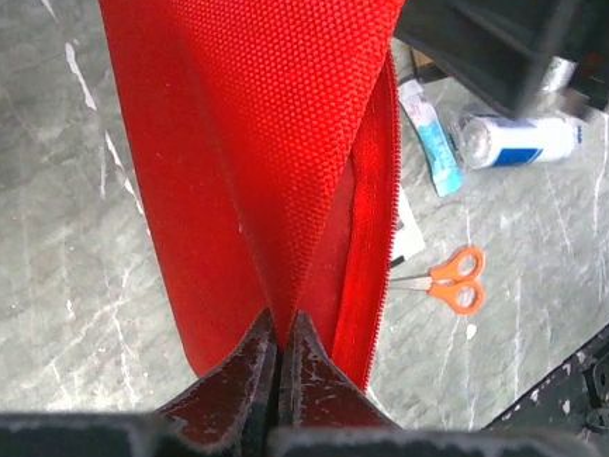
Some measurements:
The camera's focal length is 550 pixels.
| distance camera to the spot at pixel (483, 381) (mm) | 385 |
| distance camera to the spot at pixel (80, 369) (mm) | 258 |
| distance camera to the spot at pixel (56, 179) (mm) | 252 |
| distance camera to the spot at pixel (41, 145) (mm) | 248 |
